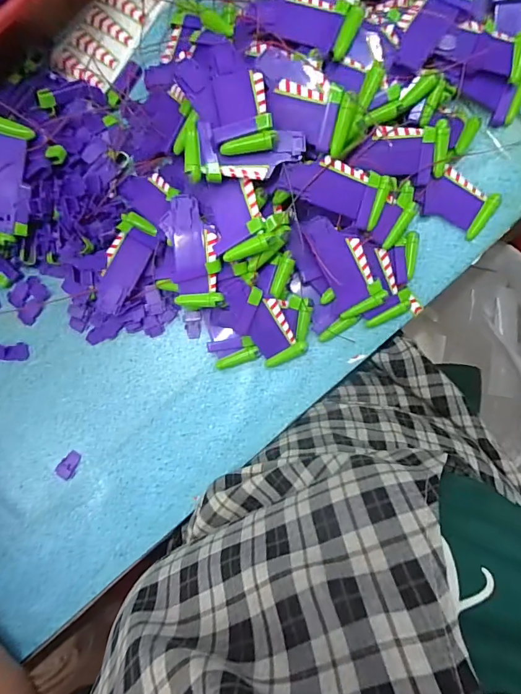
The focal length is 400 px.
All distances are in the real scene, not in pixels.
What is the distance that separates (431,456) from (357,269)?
0.162m

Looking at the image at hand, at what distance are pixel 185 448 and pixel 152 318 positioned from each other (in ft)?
0.418

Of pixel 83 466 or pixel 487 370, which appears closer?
pixel 83 466

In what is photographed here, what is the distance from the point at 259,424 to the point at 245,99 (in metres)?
0.272

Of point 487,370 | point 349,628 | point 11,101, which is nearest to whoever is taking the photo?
point 349,628

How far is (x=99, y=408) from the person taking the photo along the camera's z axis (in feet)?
1.281

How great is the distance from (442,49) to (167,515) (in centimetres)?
47.8

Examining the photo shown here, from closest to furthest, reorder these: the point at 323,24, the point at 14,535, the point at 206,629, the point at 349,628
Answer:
the point at 349,628
the point at 206,629
the point at 323,24
the point at 14,535

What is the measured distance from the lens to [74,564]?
39.4 cm

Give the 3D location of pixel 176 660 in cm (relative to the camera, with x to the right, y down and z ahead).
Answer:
(-4.1, 15.3, 19.7)

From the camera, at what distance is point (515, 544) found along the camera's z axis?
0.701 ft

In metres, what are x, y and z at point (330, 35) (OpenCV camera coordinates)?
(0.053, -0.238, 0.308)

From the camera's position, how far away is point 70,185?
0.357m

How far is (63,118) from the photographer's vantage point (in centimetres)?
36.2

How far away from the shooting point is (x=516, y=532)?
22.6 cm

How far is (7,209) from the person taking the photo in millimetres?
348

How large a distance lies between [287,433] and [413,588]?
20.7 centimetres

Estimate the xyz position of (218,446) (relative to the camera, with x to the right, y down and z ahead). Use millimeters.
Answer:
(-40, 95, 385)

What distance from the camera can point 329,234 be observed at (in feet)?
1.116

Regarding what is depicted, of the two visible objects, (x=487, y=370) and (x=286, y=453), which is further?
(x=487, y=370)

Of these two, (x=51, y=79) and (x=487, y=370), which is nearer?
(x=51, y=79)

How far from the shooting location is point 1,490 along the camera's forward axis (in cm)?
39.5

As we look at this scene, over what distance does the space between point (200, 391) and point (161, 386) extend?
3.9 centimetres
